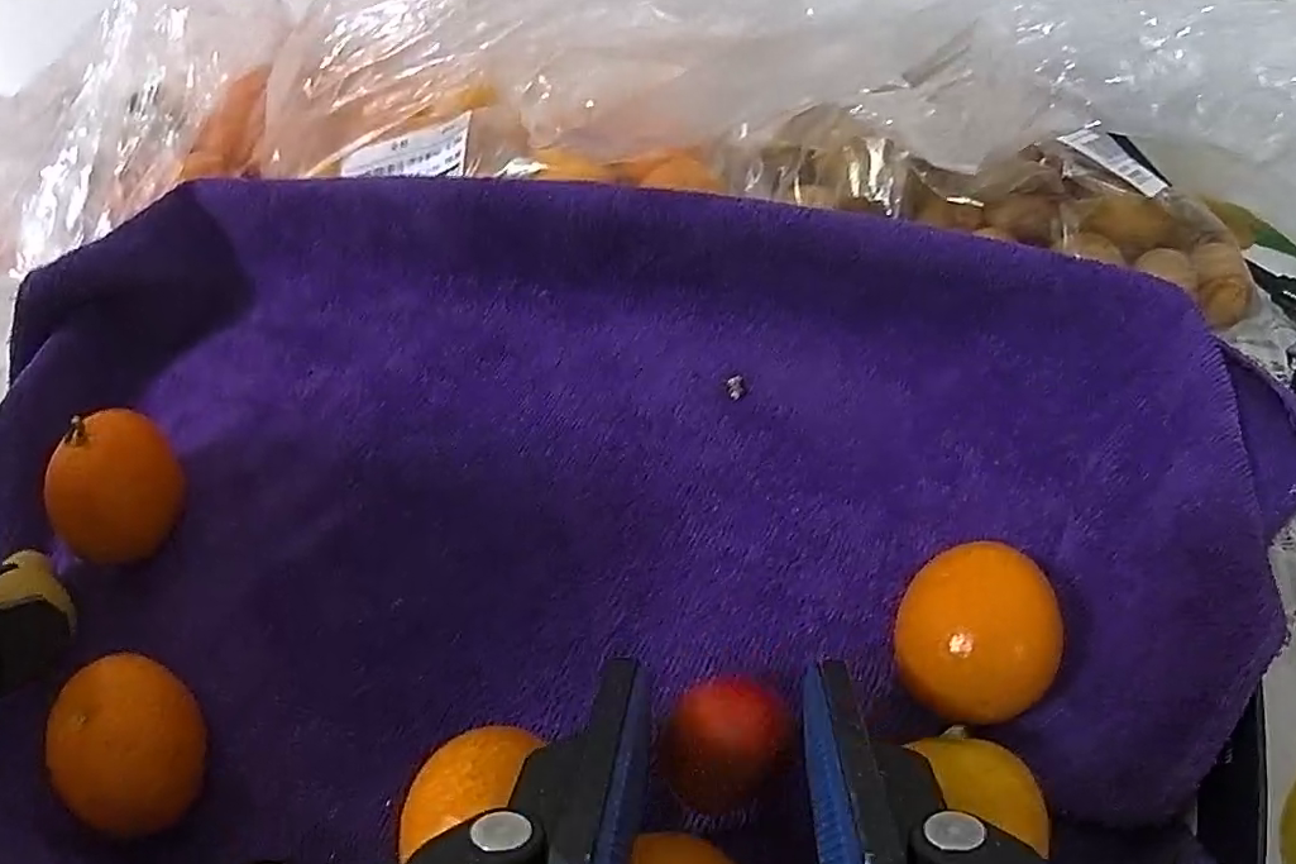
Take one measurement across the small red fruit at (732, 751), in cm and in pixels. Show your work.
Real size: about 1.8 cm
Edges: (668, 719), (774, 772)
Size in the image = sqrt((774 - 668)^2 + (772 - 719)^2) = 119 px
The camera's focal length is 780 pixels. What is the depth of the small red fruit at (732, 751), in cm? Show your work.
Distance = focal length * real size / size in the image = 780 * 1.8 / 119 = 11.8 cm
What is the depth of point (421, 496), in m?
0.176
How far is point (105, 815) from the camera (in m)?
0.108
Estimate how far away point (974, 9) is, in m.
0.175
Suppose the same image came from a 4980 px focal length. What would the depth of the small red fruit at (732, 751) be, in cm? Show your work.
Distance = focal length * real size / size in the image = 4980 * 1.8 / 119 = 75.3 cm
